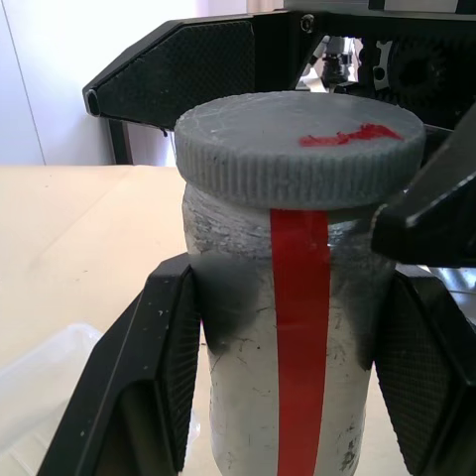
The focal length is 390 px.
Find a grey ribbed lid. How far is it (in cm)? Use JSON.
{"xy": [241, 154], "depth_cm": 6.0}
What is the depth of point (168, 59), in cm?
9.6
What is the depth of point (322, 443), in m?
0.087
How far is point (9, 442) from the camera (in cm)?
22.6
